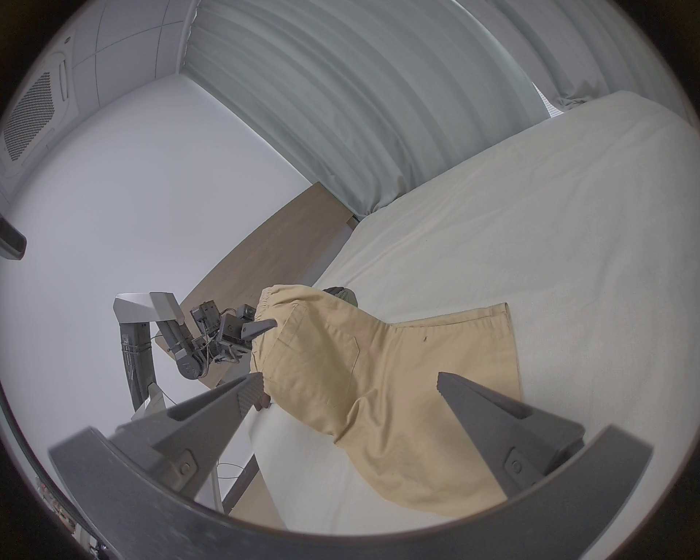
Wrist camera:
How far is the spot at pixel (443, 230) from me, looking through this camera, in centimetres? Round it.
~50 centimetres.

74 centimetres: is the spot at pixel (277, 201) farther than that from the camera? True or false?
True.

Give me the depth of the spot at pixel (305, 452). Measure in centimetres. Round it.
~28 centimetres.

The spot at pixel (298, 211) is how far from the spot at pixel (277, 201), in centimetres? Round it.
~17 centimetres.

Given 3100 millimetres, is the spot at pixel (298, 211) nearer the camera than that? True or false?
True.

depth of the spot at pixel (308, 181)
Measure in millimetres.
~1397 millimetres.

